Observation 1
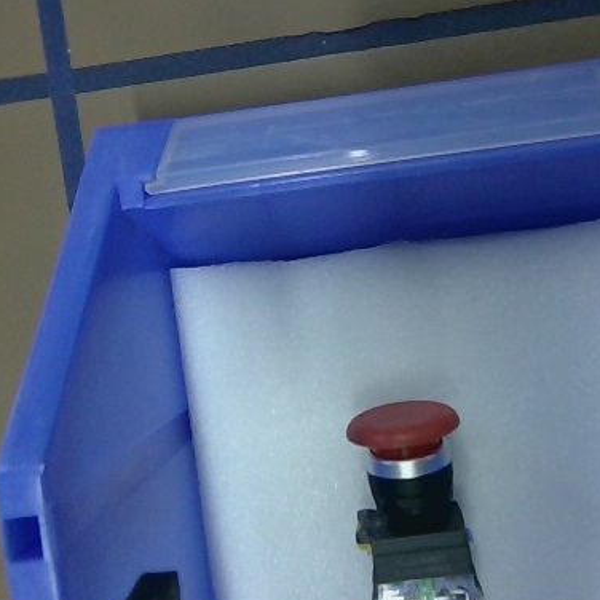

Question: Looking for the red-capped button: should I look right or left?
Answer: right

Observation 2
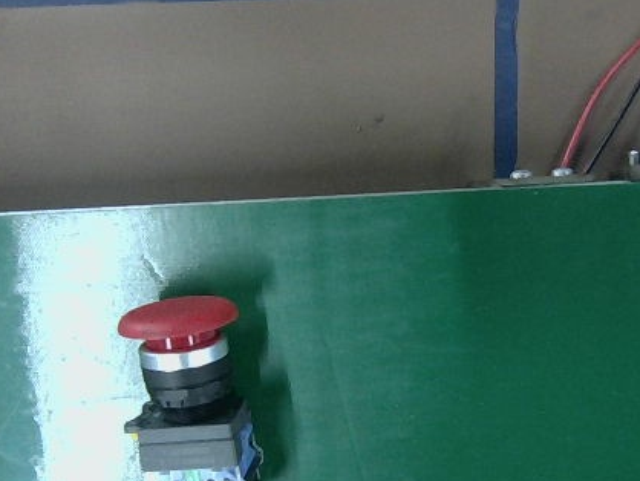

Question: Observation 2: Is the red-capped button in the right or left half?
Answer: left

